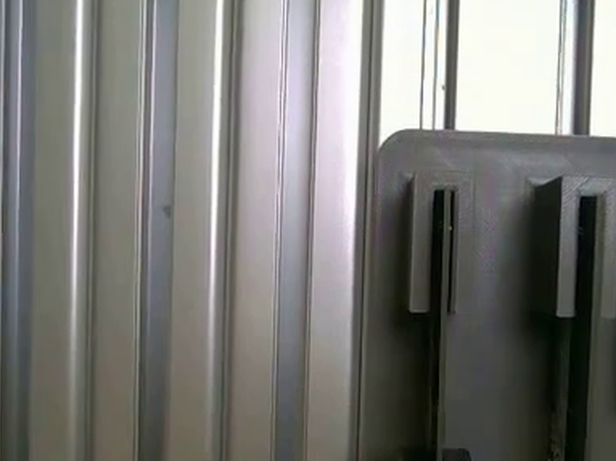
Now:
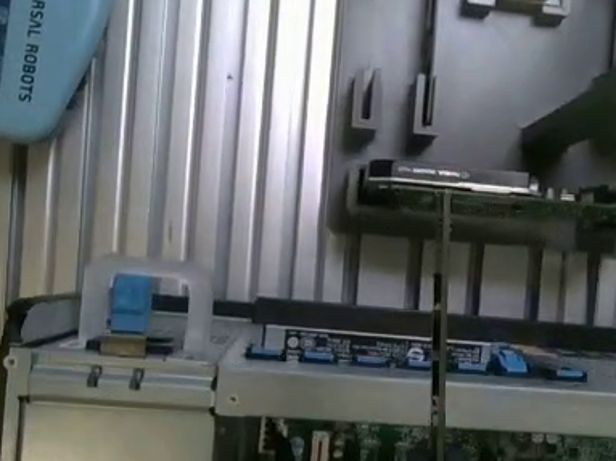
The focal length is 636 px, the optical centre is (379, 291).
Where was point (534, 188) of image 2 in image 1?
out of view
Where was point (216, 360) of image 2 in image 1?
out of view
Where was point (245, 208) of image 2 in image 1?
out of view
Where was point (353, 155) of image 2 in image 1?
out of view
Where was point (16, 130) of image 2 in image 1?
out of view
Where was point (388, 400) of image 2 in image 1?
out of view
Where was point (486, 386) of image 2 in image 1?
out of view
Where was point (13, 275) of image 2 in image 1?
out of view
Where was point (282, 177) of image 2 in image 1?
out of view
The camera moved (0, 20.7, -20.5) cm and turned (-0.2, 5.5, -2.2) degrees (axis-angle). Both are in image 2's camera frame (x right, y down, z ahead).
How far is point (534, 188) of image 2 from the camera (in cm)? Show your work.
Match in image 1: out of view, so can't triangulate
Depth ≈ 32.4 cm
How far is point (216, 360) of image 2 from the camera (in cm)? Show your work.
Match in image 1: out of view, so can't triangulate
Depth ≈ 23.7 cm
